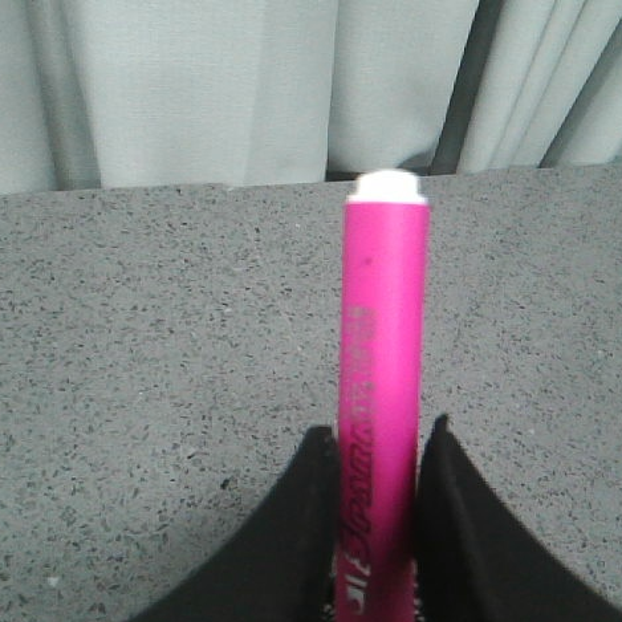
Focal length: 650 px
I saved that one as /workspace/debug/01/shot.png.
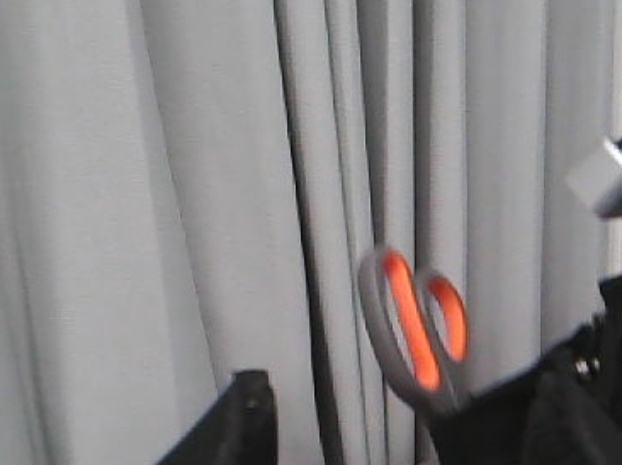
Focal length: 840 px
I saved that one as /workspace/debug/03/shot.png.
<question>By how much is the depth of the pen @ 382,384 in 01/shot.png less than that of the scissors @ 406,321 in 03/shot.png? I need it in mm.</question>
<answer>244 mm</answer>
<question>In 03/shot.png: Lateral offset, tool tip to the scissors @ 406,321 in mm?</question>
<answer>right: 5 mm</answer>
